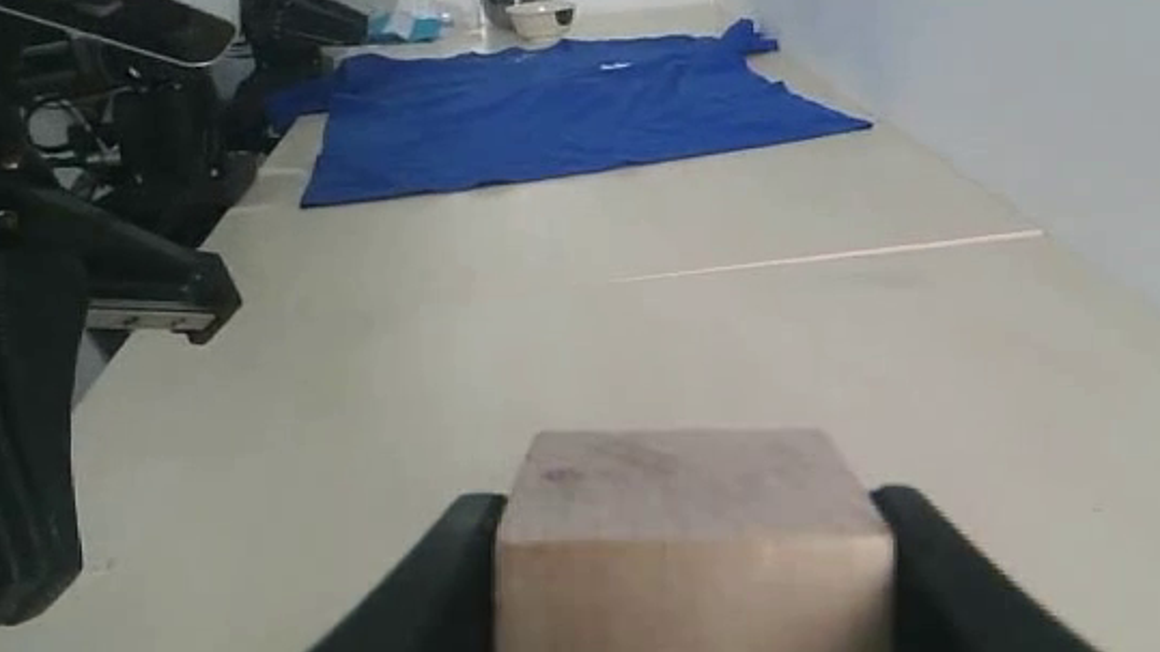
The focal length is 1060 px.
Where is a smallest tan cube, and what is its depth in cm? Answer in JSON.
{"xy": [694, 579], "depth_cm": 9.9}
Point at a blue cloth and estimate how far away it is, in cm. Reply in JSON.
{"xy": [580, 106], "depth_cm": 118.1}
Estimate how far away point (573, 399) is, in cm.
60.9
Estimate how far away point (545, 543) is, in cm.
9.9
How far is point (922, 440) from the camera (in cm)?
54.3
